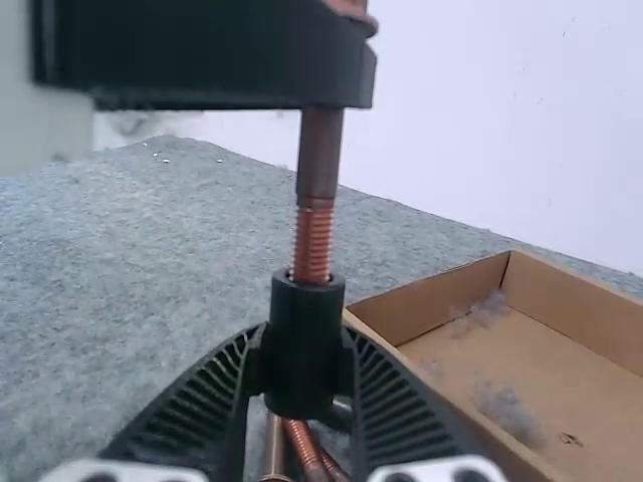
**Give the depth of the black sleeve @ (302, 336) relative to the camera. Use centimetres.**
11.2 centimetres

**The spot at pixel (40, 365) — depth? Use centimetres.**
23.7 centimetres

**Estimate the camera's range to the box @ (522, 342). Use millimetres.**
306 millimetres

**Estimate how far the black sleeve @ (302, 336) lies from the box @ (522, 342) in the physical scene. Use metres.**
0.242 metres

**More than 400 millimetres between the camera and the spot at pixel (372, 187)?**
Yes

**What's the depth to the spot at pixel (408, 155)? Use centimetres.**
52.5 centimetres

